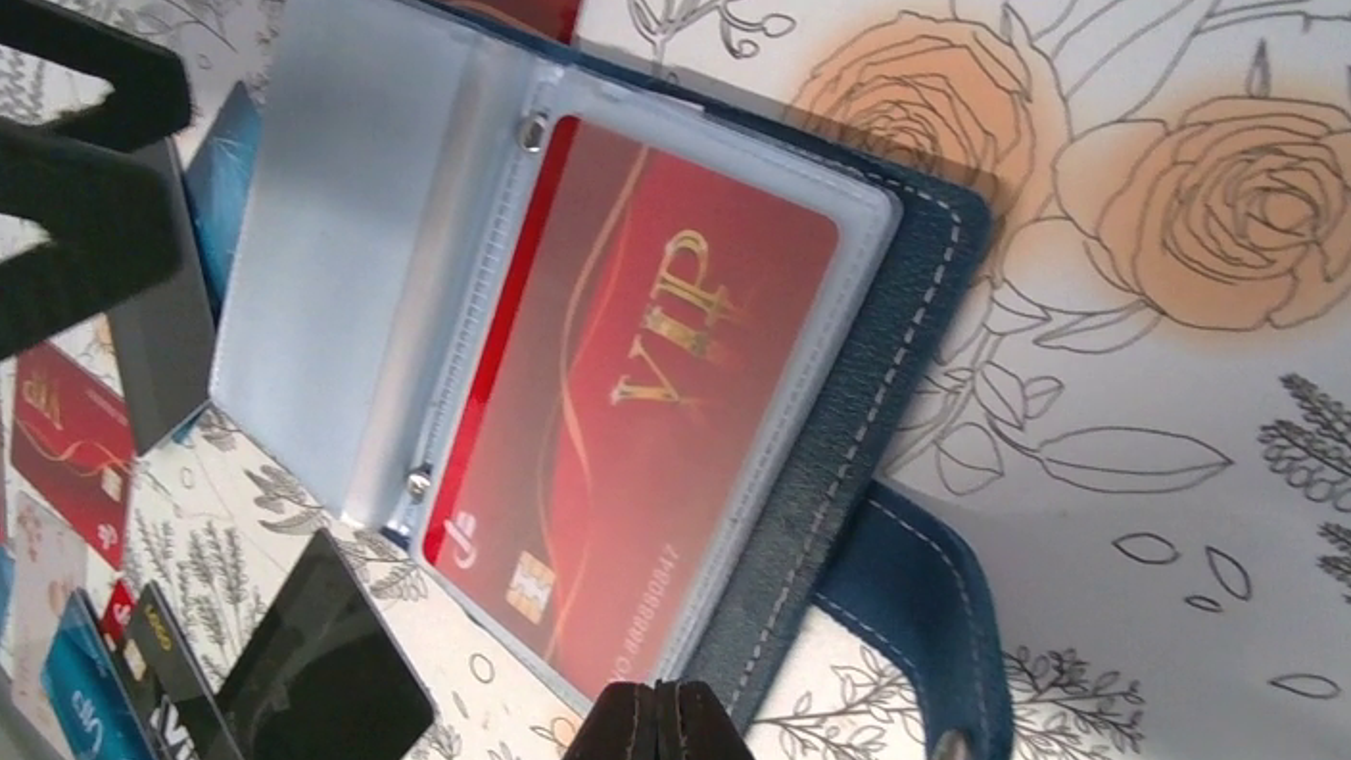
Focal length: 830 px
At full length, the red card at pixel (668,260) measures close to 3.3 in.
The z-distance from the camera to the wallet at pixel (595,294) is 5.2 in.
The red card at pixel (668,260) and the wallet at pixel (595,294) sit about 0.6 in from each other.
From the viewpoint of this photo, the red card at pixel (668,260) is 4.9 in away.
